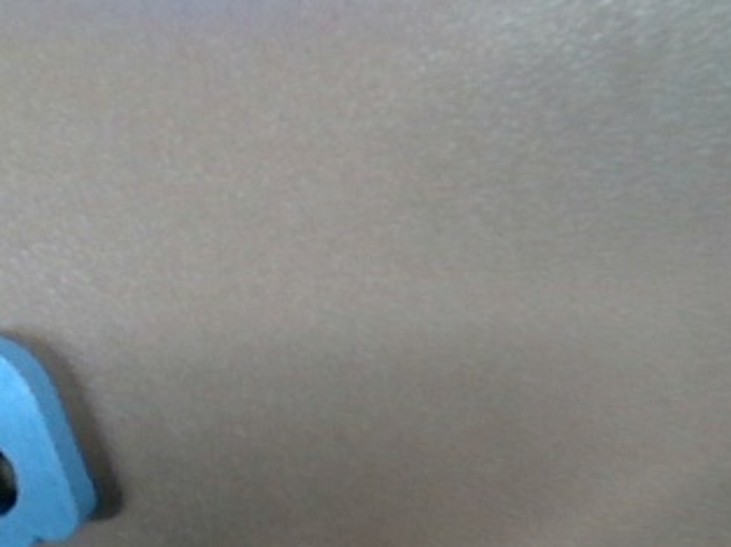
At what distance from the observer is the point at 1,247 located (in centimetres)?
13.4

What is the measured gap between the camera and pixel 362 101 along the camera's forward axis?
131mm

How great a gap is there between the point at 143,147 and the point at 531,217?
2.23 inches

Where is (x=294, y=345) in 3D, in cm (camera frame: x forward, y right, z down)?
(13.3, -1.1, 1.1)

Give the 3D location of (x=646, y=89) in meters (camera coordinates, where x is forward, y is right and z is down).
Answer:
(0.130, 0.039, -0.025)

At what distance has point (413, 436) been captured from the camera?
0.436 feet

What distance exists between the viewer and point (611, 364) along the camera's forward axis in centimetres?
13.1

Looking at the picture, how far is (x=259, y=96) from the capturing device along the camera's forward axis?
0.13 meters

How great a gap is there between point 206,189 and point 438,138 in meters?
0.03

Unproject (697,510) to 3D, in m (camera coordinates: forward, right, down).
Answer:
(0.132, 0.050, 0.036)

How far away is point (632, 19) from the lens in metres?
0.13

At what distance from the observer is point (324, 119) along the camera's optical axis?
13.2 cm

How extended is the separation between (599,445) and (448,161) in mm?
47

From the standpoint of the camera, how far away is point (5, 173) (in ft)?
0.44

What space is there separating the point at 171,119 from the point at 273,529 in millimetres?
62

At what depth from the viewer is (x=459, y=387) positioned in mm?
132

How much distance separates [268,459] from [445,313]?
3.4 centimetres
